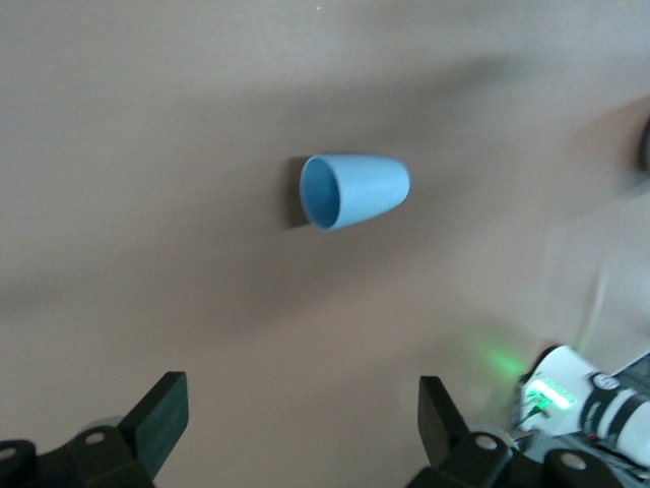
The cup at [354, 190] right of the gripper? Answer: Yes
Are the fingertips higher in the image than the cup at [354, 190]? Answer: No
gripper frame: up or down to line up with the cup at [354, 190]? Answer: Up
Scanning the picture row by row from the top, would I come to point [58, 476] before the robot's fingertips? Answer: No
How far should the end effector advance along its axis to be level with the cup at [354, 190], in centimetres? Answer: 23.4 cm
